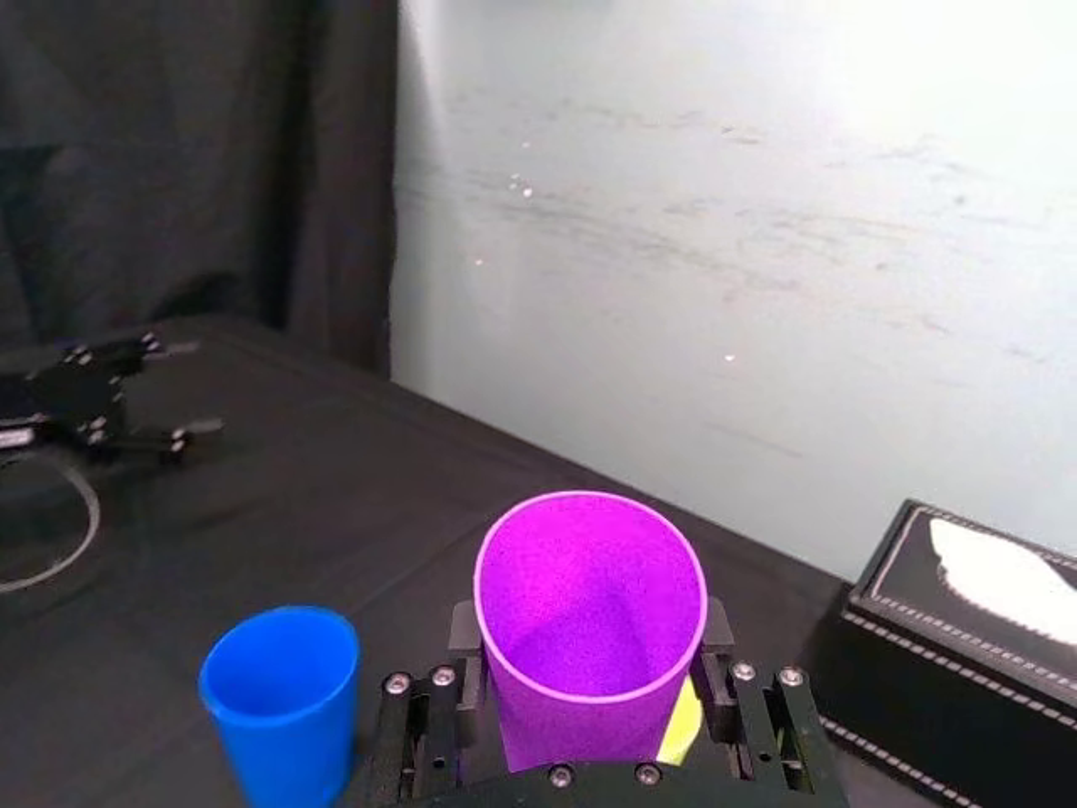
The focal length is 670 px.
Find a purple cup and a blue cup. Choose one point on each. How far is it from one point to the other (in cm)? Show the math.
Purple cup: at (589, 581), depth: about 19.4 cm
Blue cup: at (278, 674), depth: about 31.9 cm
Offset across the image: about 16.2 cm
Depth offset = 31.9 - 19.4 = 12.5 cm
Total distance = sqrt(offset across the image^2 + depth offset^2) = sqrt(16.2^2 + 12.5^2) = 20.5 cm
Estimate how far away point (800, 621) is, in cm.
44.5
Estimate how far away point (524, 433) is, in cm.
101.4
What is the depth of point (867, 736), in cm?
34.7
